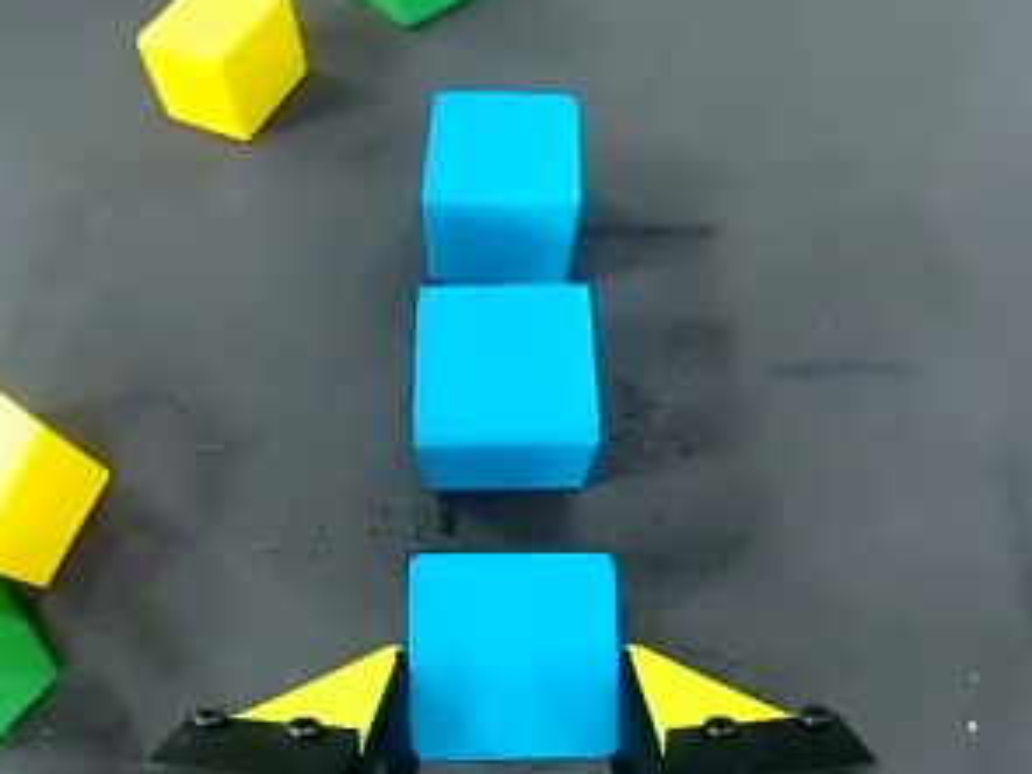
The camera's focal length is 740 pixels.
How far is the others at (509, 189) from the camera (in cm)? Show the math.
Actual size: about 3.0 cm
Edge pixels: (421, 189), (582, 189)
Size in pixels = 582 - 421 = 161 px
Distance from the camera = focal length * actual size / size in pixels = 740 * 3.0 / 161 = 13.8 cm
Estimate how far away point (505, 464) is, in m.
0.126
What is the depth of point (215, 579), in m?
0.133
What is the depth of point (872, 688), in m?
0.130
